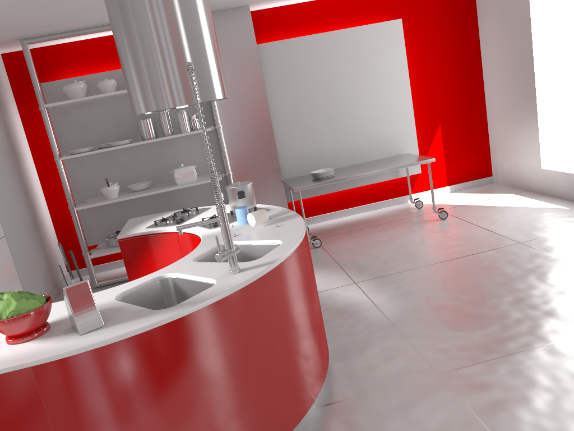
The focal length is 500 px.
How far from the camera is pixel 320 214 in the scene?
6271mm

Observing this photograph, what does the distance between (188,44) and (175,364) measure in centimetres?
196

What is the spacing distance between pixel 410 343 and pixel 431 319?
338 millimetres

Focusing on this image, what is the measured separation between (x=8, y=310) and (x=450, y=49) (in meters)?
5.79

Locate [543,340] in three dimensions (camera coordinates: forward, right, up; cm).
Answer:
(281, 145, -70)

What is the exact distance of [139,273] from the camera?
11.5 feet

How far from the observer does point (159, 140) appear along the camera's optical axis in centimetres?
493

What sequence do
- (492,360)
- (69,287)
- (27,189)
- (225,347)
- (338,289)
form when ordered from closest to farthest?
(69,287) → (225,347) → (492,360) → (338,289) → (27,189)

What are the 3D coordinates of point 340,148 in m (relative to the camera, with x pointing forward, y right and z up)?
(5.84, 0.63, 0.78)

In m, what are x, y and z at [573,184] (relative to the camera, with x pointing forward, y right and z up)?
(5.10, 2.94, 0.31)

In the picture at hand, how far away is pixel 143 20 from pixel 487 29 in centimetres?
458

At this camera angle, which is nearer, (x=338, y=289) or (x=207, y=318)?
(x=207, y=318)

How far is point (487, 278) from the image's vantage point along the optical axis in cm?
374

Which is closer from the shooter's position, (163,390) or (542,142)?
(163,390)

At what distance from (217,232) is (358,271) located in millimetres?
1786

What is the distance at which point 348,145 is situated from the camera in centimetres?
585

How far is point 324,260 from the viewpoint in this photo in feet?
15.9

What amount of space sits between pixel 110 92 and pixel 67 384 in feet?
12.5

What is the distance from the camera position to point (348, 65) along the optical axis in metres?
5.66

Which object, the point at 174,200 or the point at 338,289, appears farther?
the point at 174,200

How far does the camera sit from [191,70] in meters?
2.08

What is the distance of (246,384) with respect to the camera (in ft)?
6.84

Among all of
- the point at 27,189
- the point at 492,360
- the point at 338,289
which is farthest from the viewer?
the point at 27,189
